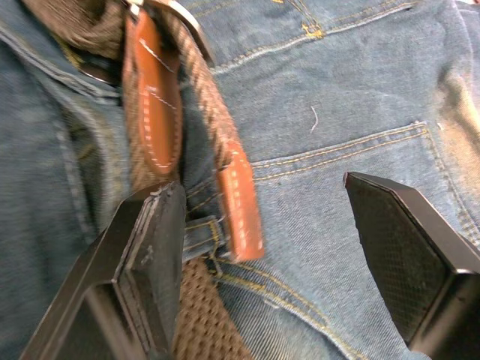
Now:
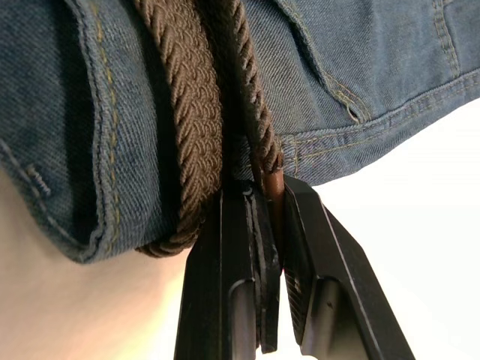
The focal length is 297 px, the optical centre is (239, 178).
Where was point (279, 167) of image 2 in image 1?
moved
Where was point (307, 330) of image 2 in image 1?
on the gripper
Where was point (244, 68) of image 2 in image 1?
moved
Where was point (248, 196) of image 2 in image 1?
moved
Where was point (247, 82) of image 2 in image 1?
moved
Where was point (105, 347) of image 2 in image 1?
out of view
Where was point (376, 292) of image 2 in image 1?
on the gripper
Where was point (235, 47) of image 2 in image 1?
moved
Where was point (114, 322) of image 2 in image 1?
out of view
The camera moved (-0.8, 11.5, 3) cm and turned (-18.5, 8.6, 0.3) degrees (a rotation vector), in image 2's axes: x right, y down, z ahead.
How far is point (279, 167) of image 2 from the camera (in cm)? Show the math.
In image 1: it moved, so can't triangulate
Estimated depth ~ 7.8 cm
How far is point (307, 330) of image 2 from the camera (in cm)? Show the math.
In image 1: it moves with the camera, so can't triangulate
Estimated depth ~ 6.5 cm
